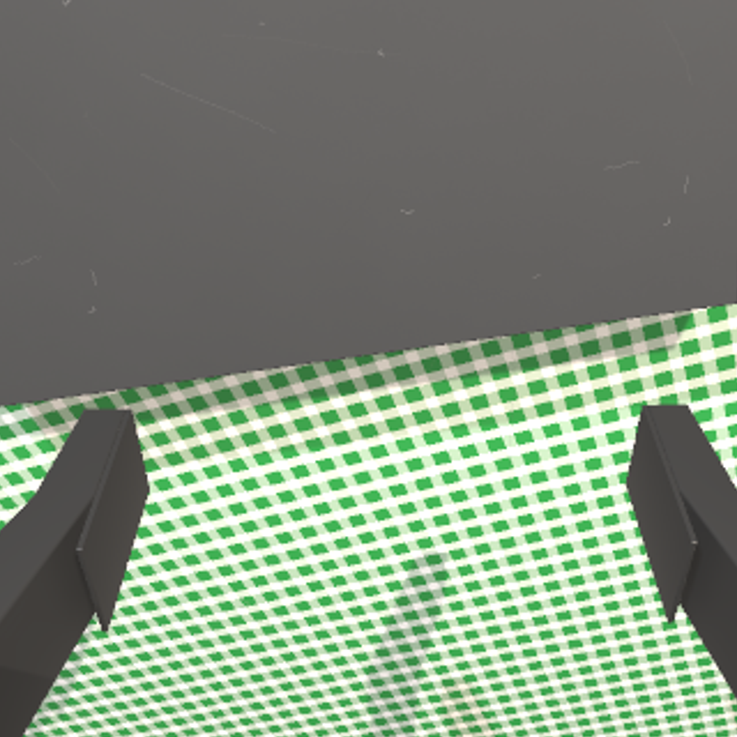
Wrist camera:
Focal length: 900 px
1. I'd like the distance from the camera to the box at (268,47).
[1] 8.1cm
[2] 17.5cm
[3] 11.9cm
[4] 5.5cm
2
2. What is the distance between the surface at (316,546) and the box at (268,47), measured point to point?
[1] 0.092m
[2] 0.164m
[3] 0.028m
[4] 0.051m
2
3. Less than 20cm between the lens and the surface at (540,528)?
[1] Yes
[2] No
2
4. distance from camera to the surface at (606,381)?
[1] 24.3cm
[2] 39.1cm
1
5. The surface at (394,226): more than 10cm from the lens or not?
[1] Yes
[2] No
1
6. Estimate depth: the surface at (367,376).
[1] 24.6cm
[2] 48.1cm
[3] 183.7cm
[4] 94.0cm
1
